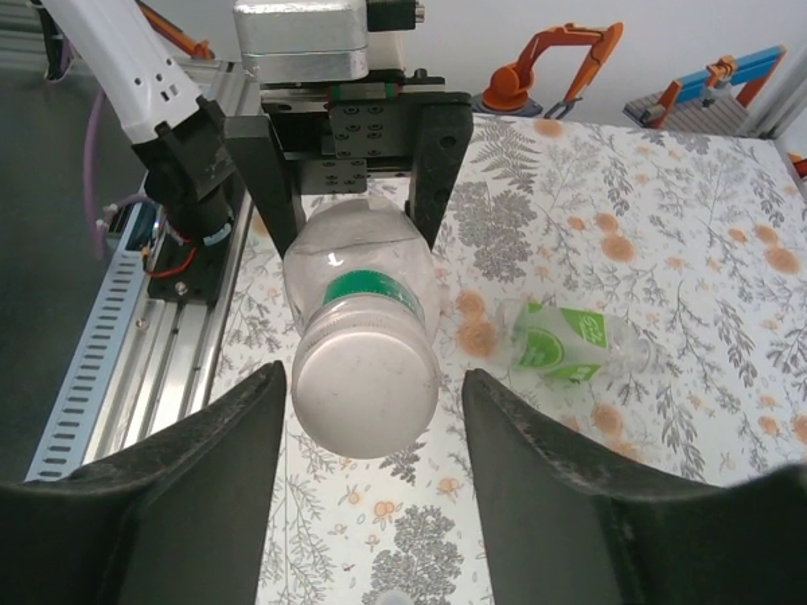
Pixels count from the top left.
How far should the hand move laterally to line up with the green label at (357, 283)? In cm, please. Count right as positive.
-0.6
Lateral offset direction of the bottle at (554, 340) relative to the TCP: left or right?
right
In 3D, how far are the fingertips from the white cap at (366, 367)? In cm, please.
1.4
What is the projected distance from the fingertips to the green label at (357, 283) along the approach direction? In cm, please.
3.5
Advance the TCP 35 centimeters along its approach direction: would it remain short of the bottle at (554, 340)? (yes/no)
no
